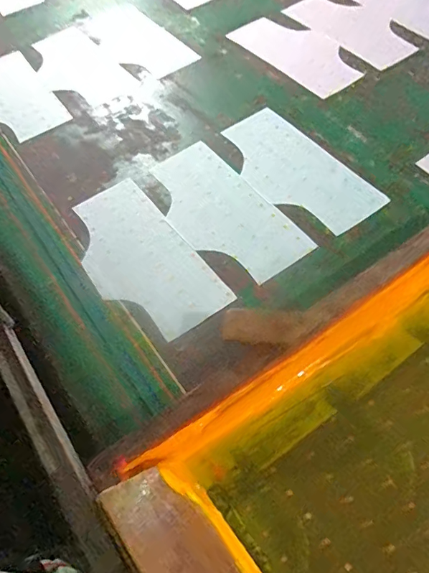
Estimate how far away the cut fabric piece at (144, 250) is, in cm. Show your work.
Opposite edges: (84, 201), (196, 326)
Real size ≈ 25.8 cm
Size in the image = √((196 − 84)² + (326 − 201)²) = 168 px
Focal length ≈ 450 px
Distance from the camera = focal length × real size ÷ size in the image = 450 × 25.8 ÷ 168 = 69.1 cm
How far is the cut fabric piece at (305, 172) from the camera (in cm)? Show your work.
Opposite edges: (230, 126), (359, 223)
Real size ≈ 27.6 cm
Size in the image = √((359 − 230)² + (223 − 126)²) = 161 px
Distance from the camera = focal length × real size ÷ size in the image = 450 × 27.6 ÷ 161 = 77.1 cm
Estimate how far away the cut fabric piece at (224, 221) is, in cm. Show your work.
Opposite edges: (162, 161), (284, 269)
Real size ≈ 26.5 cm
Size in the image = √((284 − 162)² + (269 − 161)²) = 163 px
Distance from the camera = focal length × real size ÷ size in the image = 450 × 26.5 ÷ 163 = 73.2 cm
